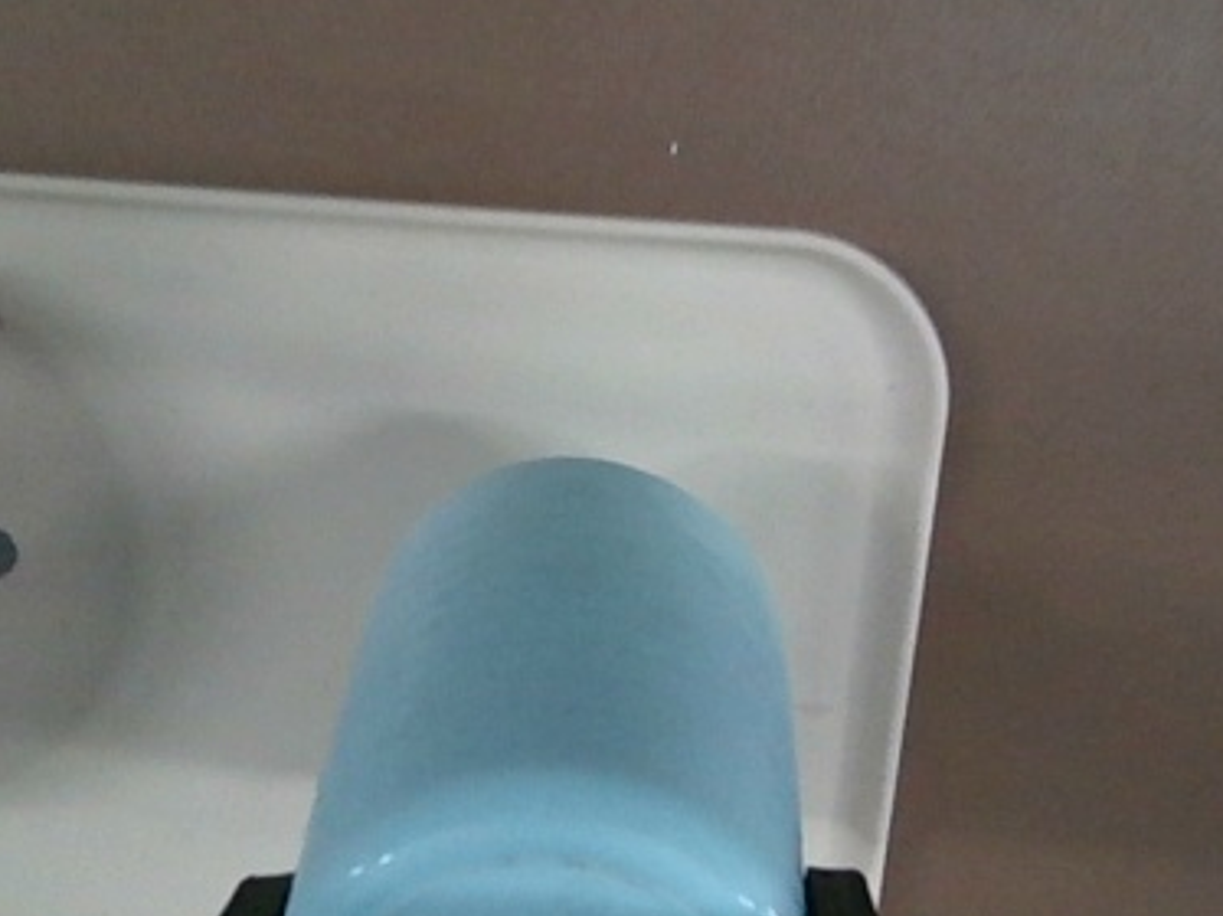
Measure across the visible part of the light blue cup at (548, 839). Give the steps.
True span ≈ 5.3 cm
Edges: (309, 839), (796, 839)
Span in the image = 796 − 309 = 487 px
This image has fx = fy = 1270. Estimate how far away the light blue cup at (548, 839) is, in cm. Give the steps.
Depth = focal length × true span / span in the image = 1270 × 5.3 / 487 = 13.8 cm
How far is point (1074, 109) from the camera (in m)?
0.246
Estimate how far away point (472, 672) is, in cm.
14.9
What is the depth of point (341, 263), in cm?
24.8
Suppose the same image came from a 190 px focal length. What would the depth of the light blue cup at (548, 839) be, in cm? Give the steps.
Depth = focal length × true span / span in the image = 190 × 5.3 / 487 = 2.1 cm
